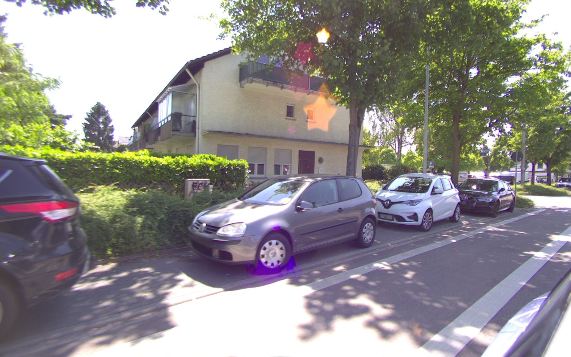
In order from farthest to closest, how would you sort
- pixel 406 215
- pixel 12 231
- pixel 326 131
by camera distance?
pixel 326 131
pixel 406 215
pixel 12 231

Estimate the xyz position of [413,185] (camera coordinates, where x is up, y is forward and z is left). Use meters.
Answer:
(-0.36, 10.24, -4.56)

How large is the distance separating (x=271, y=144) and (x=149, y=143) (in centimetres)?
975

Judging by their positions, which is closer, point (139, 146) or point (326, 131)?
point (326, 131)

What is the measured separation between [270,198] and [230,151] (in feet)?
34.8

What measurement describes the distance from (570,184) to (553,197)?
49.5ft

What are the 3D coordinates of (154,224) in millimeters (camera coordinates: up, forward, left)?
(-909, 5689, 2444)

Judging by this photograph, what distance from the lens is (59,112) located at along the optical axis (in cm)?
3575

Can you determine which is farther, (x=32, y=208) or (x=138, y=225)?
(x=138, y=225)

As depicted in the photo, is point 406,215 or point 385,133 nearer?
point 406,215

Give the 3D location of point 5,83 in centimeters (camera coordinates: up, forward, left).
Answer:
(241, 806, 755)

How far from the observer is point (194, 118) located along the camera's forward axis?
1643cm

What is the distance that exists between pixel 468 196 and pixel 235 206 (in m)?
10.7

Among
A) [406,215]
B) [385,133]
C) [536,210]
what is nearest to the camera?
[406,215]

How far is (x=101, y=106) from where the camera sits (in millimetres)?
78395

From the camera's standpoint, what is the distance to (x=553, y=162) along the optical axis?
124 ft

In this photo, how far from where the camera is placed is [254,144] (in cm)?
1709

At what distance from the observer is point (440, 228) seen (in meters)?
8.57

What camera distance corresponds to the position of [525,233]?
8.08 meters

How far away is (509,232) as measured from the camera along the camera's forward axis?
8.27m

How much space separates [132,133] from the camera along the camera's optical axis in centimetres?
3268

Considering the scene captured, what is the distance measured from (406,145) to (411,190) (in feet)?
60.0

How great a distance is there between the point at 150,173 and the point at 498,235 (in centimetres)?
1028
